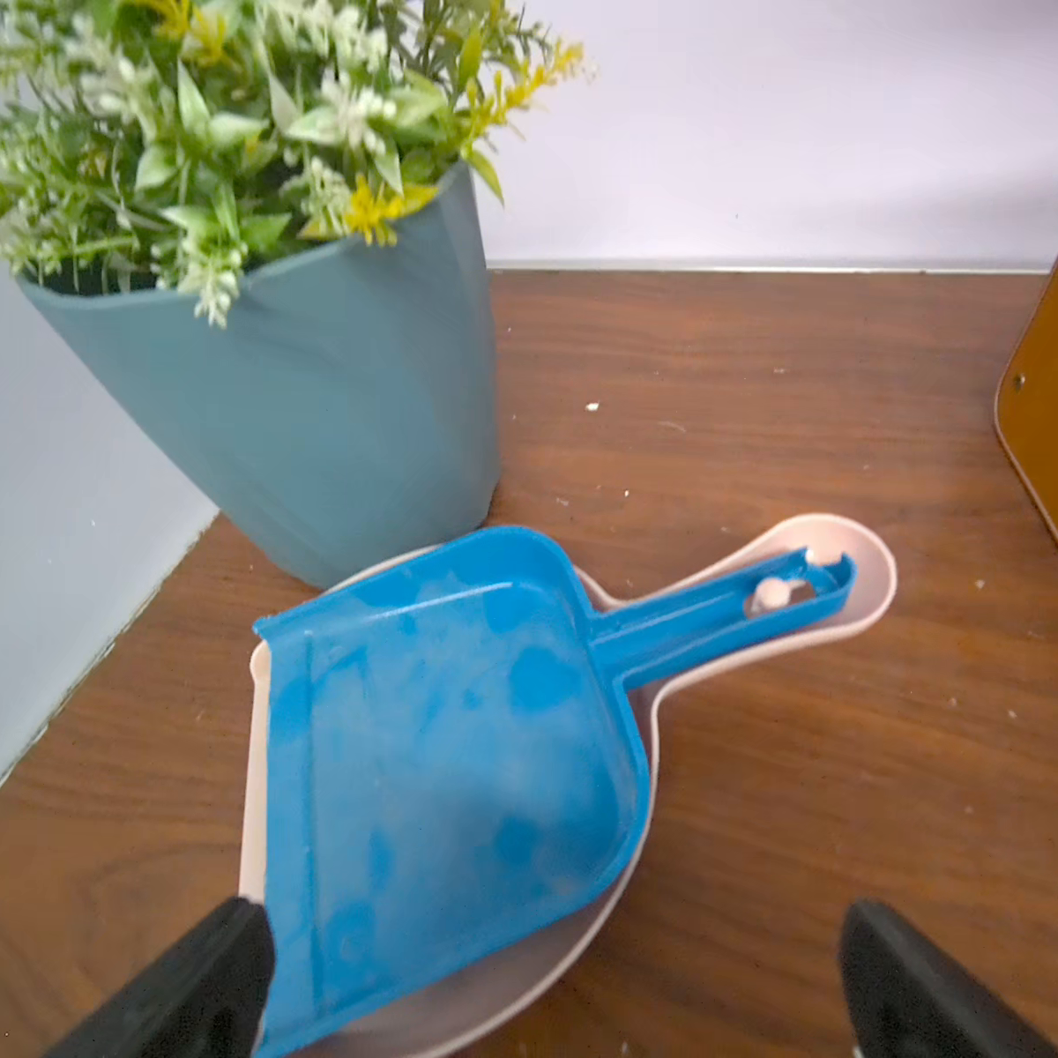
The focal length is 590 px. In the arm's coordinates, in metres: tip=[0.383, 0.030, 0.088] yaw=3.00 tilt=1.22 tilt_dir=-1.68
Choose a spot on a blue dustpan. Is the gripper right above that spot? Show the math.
Blue dustpan: at (450, 732)
Spot straight below the gripper: (574, 990)
Gap right in the picture ≈ -0.035 m
Gap up in the picture ≈ 0.060 m
Picture right, in the arm's axes = (cos(yaw), sin(yaw)) = (cos(3.00), sin(3.00)) = (-0.990, 0.141)
Picture up, in the arm's axes = (-sin(yaw), cos(yaw)) = (-0.141, -0.990)
Move = gap right × picture right + gap up × picture up = -0.035 × (-0.990, 0.141) + 0.060 × (-0.141, -0.990) = (0.026, -0.064) m
New position = tip + move = (0.383, 0.030) + (0.026, -0.064) = (0.409, -0.034) m
Distance to move = √(0.026² + (-0.064)²) = 0.069 m
Lined up (within 0.02 m)? 0.069 ≥ 0.02, so no
